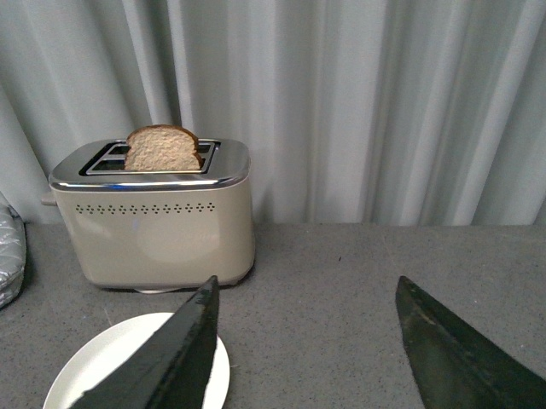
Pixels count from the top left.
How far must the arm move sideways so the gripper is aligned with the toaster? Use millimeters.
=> left 155 mm
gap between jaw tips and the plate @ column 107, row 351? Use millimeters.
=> 400 mm
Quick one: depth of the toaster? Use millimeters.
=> 417 mm
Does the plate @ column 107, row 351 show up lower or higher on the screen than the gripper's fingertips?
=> lower
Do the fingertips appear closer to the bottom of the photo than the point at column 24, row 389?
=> no
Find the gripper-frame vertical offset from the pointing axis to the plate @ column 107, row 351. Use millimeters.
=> down 284 mm
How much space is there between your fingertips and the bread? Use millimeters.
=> 383 mm
